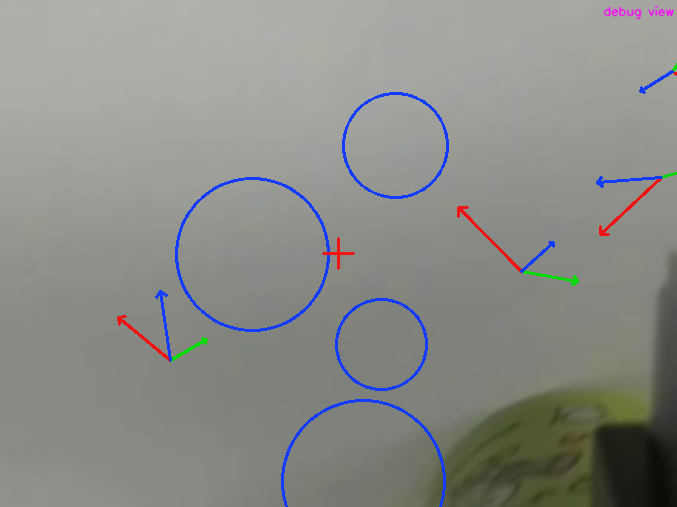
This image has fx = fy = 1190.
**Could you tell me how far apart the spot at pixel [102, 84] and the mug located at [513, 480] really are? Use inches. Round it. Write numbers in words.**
Five inches

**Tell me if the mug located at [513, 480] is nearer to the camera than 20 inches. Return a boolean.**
True

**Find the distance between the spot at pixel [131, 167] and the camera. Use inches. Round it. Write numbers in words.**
Eleven inches

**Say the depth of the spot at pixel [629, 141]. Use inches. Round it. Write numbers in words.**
Eleven inches

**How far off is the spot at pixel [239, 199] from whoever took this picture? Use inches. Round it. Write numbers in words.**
Eleven inches

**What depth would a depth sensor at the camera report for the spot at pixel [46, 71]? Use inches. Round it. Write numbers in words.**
Eleven inches

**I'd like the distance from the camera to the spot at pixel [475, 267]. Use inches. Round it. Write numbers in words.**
Eleven inches

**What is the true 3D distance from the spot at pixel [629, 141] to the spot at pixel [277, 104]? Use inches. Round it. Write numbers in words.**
Three inches

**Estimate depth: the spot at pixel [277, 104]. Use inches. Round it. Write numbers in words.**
Eleven inches

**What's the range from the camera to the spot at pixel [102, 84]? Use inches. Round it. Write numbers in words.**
Eleven inches

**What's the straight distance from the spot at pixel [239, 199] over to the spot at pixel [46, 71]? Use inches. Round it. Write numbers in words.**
Two inches

